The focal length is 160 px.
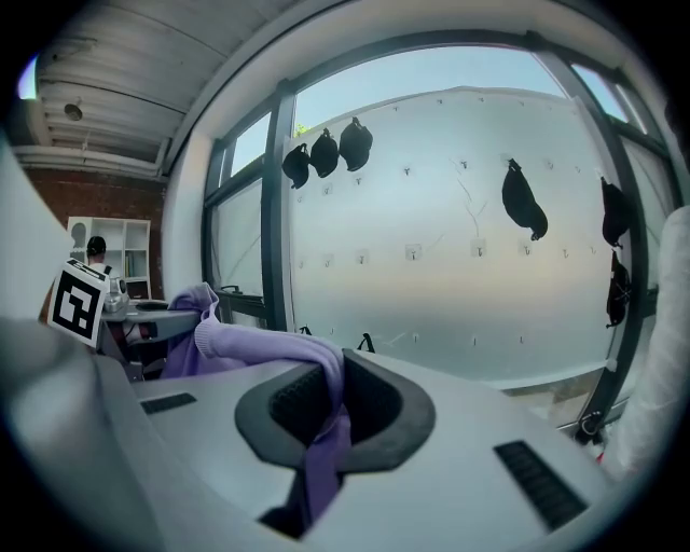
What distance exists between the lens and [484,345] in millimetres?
423

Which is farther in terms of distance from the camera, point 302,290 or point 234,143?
point 234,143

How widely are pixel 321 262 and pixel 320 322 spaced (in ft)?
0.90

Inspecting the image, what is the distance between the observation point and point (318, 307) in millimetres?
721

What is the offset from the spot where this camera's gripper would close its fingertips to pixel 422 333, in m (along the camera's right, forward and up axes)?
(0.297, 0.419, -0.170)

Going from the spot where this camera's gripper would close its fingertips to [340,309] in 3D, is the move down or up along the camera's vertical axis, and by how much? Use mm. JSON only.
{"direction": "down", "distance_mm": 109}

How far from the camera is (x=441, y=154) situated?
0.45m

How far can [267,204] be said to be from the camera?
2.338 feet

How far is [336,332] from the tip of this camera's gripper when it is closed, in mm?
615

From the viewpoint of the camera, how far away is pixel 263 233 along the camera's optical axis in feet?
2.39

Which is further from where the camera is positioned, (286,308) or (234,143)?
(234,143)

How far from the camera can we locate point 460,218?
448 mm

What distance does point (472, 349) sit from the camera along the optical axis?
1.451ft

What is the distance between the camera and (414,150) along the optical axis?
1.620 feet

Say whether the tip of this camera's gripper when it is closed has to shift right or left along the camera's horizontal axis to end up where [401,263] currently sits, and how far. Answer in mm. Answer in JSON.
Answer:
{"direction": "right", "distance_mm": 220}

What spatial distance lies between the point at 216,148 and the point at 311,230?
1483 millimetres

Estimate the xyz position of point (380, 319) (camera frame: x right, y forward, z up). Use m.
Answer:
(0.149, 0.595, -0.184)

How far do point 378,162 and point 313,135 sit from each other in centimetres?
41.8

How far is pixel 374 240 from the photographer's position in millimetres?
590

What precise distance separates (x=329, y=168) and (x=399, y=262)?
49.7 cm

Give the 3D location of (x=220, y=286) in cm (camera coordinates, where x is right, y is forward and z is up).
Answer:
(-93.1, 109.1, -11.5)

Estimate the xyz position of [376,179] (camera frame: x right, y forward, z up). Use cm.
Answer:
(13.8, 56.8, 35.2)

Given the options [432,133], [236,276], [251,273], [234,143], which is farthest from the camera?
[234,143]

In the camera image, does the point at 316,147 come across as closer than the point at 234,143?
Yes

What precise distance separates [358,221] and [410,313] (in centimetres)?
39.2

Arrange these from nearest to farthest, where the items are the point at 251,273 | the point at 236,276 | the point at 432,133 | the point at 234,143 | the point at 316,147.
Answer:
the point at 432,133
the point at 316,147
the point at 251,273
the point at 236,276
the point at 234,143

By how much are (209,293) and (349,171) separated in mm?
651
